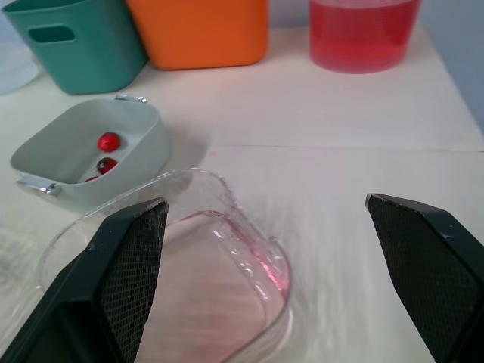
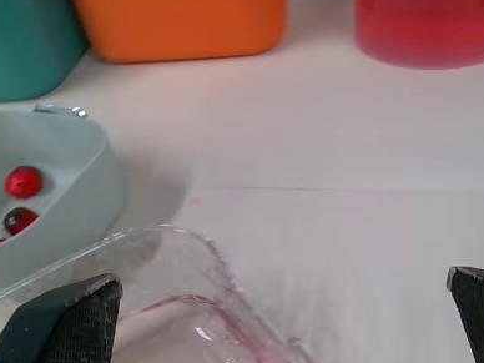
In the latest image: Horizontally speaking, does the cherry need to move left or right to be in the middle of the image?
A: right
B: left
A
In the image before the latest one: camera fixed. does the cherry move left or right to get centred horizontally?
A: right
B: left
A
